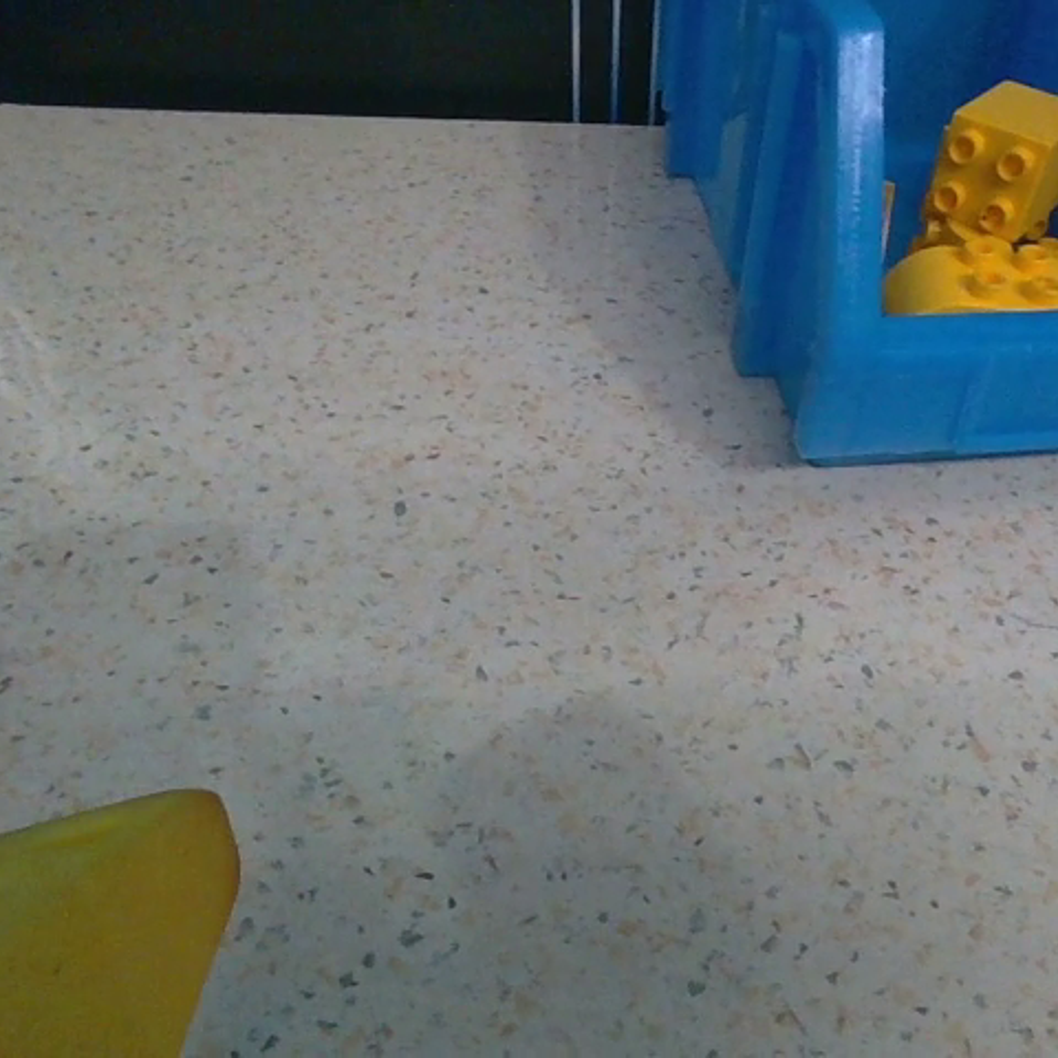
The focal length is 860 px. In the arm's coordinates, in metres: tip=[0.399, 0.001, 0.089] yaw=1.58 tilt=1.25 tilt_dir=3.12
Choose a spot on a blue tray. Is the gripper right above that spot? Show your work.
Blue tray: at (799, 100)
Where the gripper would land: (623, 1034)
Offset right in the image ≈ 0.032 m
Offset up in the image ≈ 0.172 m
Image right, in the arm's axes = (cos(yaw), sin(yaw)) = (cos(1.58), sin(1.58)) = (-0.009, 1.000)
Image up, in the arm's axes = (-sin(yaw), cos(yaw)) = (-1.000, -0.009)
Move = offset right × image right + offset up × image up = 0.032 × (-0.009, 1.000) + 0.172 × (-1.000, -0.009) = (-0.172, 0.030) m
New position = tip + move = (0.399, 0.001) + (-0.172, 0.030) = (0.227, 0.031) m
Length of the move = √((-0.172)² + 0.030²) = 0.175 m
Lined up (within 0.02 m)? 0.175 ≥ 0.02, so no
